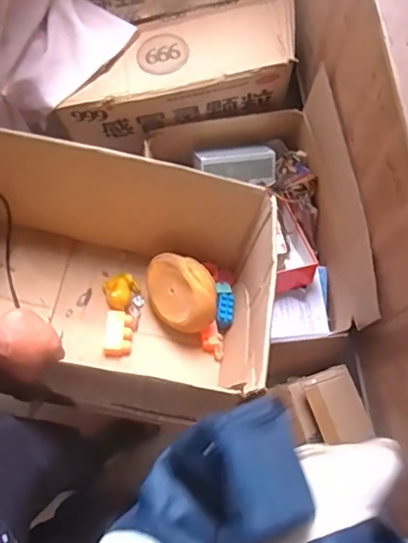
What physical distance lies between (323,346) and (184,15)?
75.1 centimetres

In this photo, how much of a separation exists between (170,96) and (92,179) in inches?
10.98

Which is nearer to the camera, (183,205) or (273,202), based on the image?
(273,202)

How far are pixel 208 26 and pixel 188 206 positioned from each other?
449 millimetres

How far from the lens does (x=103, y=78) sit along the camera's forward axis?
3.512 ft

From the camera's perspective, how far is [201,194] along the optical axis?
878 mm

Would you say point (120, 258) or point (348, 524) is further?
point (120, 258)

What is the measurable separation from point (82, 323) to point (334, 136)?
2.009 ft

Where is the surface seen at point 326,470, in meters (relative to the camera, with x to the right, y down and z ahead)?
(0.093, 0.154, 0.402)

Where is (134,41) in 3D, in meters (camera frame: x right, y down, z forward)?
(-0.149, -0.479, 1.108)

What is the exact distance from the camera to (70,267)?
1013 mm

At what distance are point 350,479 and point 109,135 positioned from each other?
0.93 meters

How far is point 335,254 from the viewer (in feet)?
3.80

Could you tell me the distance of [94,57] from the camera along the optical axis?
1.08m

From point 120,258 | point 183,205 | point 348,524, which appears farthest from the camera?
point 120,258

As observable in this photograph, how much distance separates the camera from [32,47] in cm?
110.3

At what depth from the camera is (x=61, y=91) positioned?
1.05 meters

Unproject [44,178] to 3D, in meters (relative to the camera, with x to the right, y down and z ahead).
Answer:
(-0.280, -0.160, 0.908)

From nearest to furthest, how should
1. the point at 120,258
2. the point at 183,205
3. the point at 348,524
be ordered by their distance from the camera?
the point at 348,524, the point at 183,205, the point at 120,258

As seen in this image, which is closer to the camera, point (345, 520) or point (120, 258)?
point (345, 520)

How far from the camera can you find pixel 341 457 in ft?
1.40

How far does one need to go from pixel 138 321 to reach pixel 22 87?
54.0 cm

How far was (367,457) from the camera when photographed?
0.46 meters
